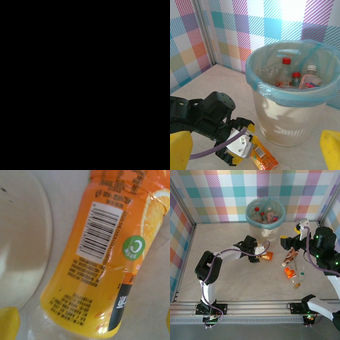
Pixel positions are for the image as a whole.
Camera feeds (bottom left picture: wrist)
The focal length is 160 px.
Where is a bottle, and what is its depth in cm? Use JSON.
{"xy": [114, 247], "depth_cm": 9.0}
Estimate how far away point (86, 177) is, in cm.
16.9
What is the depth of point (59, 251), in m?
0.173
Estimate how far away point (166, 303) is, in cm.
12.9
